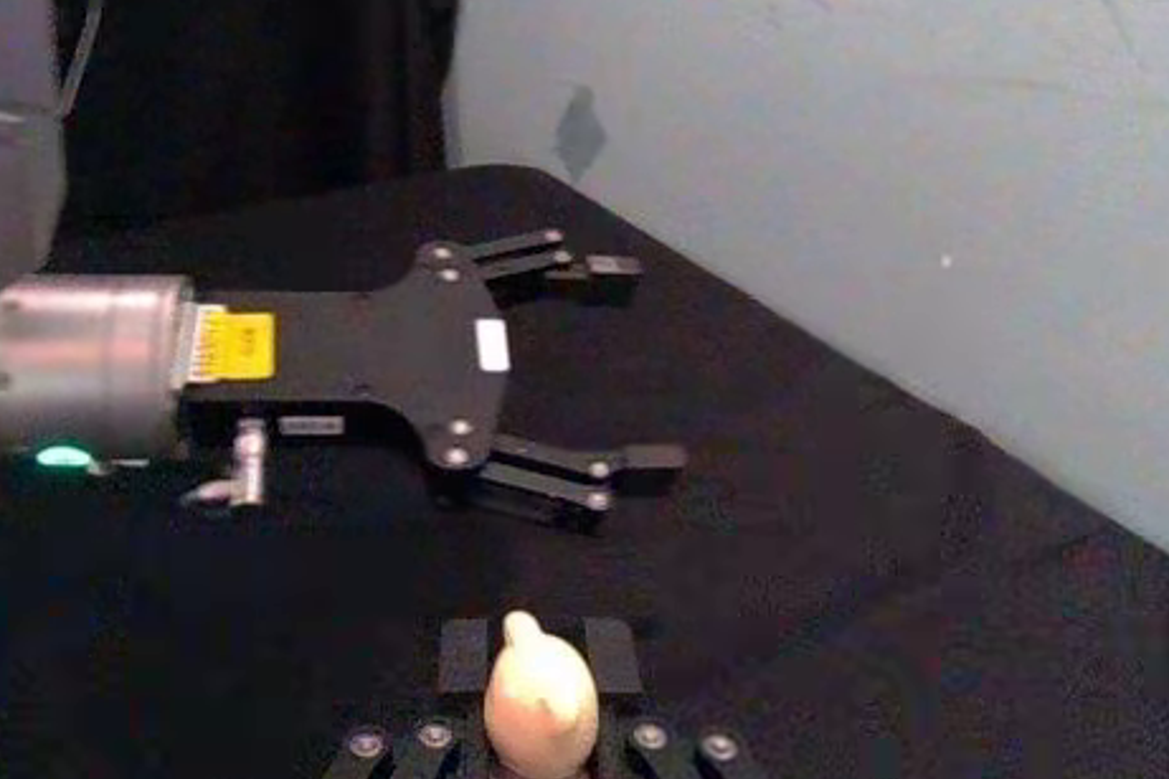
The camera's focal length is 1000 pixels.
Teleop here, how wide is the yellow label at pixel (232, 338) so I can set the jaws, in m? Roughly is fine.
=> about 0.02 metres
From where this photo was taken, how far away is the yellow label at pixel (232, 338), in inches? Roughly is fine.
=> about 12 inches
